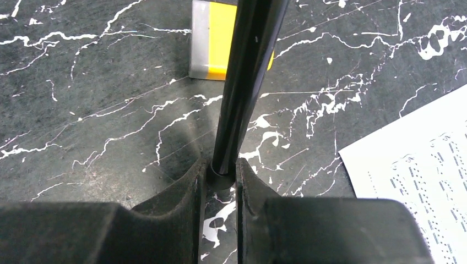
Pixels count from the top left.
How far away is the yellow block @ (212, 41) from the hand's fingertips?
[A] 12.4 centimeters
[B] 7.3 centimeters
[B] 7.3 centimeters
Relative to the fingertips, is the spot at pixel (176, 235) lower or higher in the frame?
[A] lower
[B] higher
[A] lower
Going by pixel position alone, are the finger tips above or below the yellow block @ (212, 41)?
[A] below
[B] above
[A] below
